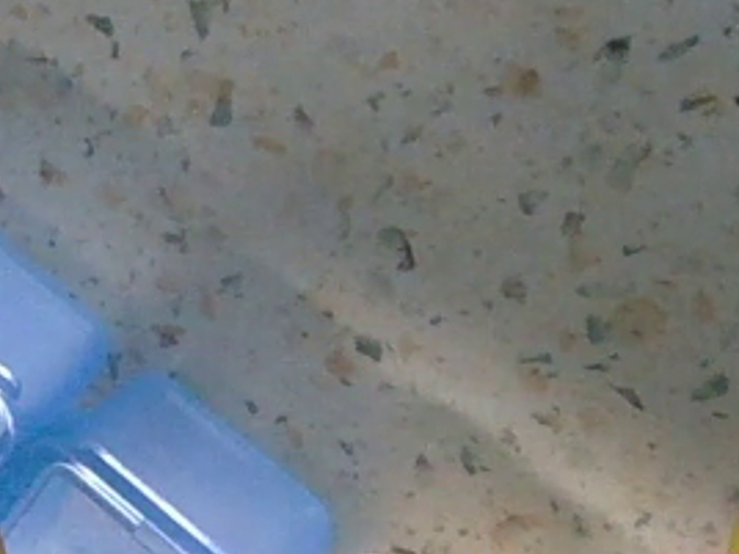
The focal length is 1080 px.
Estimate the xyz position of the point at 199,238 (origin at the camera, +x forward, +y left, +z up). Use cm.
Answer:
(10.7, 1.7, 0.4)

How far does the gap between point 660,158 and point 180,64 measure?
0.05 metres

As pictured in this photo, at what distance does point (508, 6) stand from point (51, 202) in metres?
0.05

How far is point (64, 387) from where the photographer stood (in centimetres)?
10.0

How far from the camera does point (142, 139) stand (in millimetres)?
106

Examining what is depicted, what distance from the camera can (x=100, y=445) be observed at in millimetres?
98

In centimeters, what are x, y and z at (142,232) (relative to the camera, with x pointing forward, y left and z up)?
(10.9, 2.3, 0.5)

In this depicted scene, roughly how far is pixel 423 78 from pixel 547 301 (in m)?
0.02

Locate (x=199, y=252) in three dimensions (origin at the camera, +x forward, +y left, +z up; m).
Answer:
(0.108, 0.017, 0.003)

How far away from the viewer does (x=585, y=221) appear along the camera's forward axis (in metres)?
0.10

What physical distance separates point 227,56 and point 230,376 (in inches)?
1.28

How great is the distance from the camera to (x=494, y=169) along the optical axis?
100mm

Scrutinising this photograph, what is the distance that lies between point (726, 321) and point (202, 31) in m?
0.06

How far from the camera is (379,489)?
0.11 meters

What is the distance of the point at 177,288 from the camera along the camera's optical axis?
0.360 feet

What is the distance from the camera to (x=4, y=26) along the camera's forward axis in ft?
0.35

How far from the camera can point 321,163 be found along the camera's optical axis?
0.337 feet

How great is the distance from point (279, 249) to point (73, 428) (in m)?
0.03
